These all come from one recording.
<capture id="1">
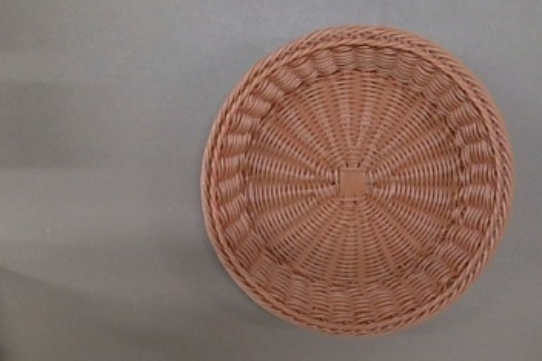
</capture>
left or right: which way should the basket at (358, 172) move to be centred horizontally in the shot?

left

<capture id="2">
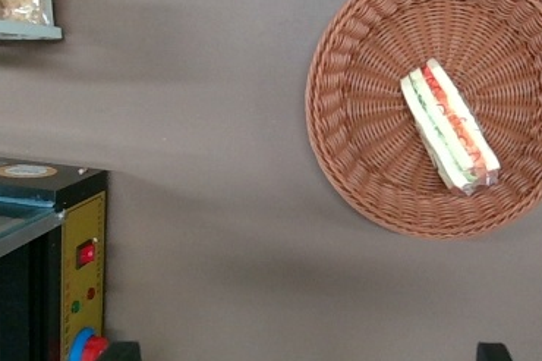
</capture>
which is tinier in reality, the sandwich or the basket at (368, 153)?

sandwich

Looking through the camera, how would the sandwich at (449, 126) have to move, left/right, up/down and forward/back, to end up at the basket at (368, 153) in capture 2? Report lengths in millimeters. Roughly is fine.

78 left, 24 down, 89 forward

